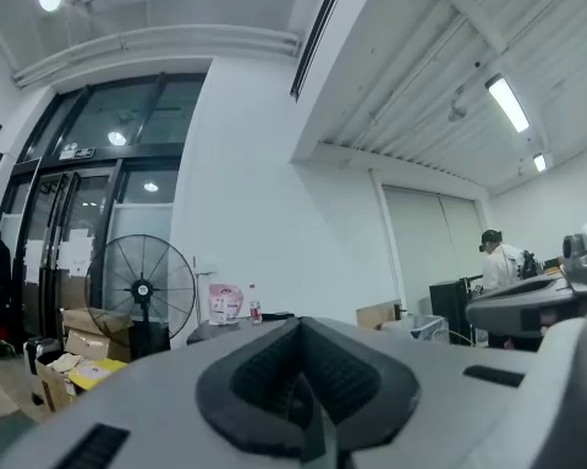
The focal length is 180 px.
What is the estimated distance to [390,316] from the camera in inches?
69.66

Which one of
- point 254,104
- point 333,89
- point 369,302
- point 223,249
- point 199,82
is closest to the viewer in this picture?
point 333,89

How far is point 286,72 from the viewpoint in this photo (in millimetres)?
2445

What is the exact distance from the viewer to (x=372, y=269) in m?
1.91

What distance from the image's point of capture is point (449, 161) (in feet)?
8.11

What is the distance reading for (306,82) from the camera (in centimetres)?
133.2

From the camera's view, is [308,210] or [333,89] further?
[308,210]

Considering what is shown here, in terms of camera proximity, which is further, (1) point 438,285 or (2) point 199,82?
(2) point 199,82

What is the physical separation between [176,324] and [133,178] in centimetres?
182.6

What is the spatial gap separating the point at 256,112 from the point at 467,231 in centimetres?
449.3

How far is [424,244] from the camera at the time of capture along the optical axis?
247.3cm

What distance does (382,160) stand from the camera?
7.621ft

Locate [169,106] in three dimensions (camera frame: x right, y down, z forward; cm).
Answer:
(-197.1, -198.7, 219.8)

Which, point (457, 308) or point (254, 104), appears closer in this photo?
point (457, 308)

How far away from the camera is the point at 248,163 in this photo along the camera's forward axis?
182.2 centimetres

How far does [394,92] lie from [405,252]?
77.57 inches

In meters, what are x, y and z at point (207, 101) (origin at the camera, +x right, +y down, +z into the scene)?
(-1.111, -1.682, 1.896)

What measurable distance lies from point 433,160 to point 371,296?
2.46 metres

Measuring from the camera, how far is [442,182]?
2.77 m

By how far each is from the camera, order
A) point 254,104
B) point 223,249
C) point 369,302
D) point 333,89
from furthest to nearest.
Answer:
point 254,104 > point 369,302 > point 223,249 > point 333,89

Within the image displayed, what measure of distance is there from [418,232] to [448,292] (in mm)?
1017

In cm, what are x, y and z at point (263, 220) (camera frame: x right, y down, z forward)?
(-28.2, -13.1, 171.3)

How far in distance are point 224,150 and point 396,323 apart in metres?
2.55
